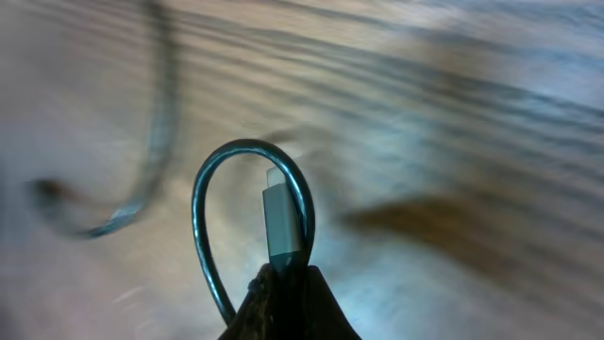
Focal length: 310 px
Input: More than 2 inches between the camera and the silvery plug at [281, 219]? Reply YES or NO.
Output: YES
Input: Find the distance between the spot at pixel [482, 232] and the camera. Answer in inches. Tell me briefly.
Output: Maybe 3.9 inches.
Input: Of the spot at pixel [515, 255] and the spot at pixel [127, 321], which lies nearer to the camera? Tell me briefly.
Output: Going with the spot at pixel [515, 255].
